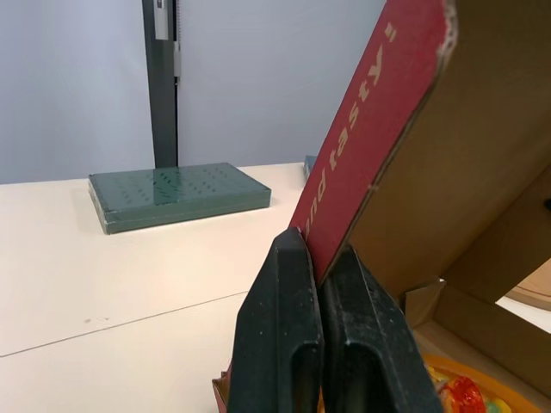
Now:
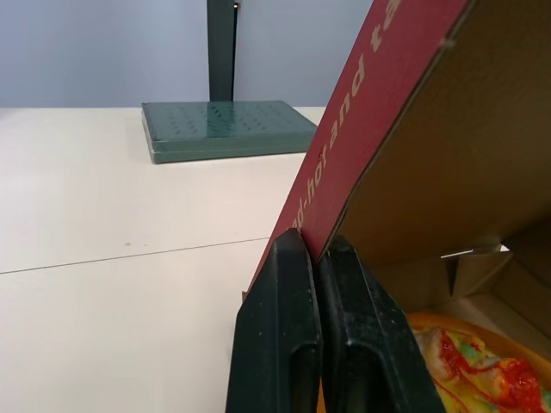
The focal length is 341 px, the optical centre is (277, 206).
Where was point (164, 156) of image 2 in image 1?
[117, 225]
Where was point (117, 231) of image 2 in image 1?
[74, 308]
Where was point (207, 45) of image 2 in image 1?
[151, 115]
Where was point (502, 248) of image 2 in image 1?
[440, 280]
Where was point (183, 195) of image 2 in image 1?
[140, 263]
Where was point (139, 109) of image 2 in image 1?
[86, 181]
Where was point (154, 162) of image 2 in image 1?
[106, 232]
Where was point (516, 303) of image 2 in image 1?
[455, 328]
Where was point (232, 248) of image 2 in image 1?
[196, 310]
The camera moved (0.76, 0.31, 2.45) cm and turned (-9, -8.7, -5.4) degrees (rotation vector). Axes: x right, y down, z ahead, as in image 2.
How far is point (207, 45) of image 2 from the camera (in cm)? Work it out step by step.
Same point in image 1: (151, 115)
Lens distortion: small
Corrected for the turn = (151, 115) rotated by (9, 8.7, 5.4) degrees = (213, 50)
Shift in x = 213 - 207 = 6 px, too small to triangulate
Estimated depth ≈ 77.5 cm
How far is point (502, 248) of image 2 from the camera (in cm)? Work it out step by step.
Same point in image 1: (440, 280)
Lens distortion: small
Corrected for the turn = (440, 280) rotated by (9, 8.7, 5.4) degrees = (498, 248)
Shift in x = 498 - 502 = -4 px, too small to triangulate
Estimated depth ≈ 27.2 cm
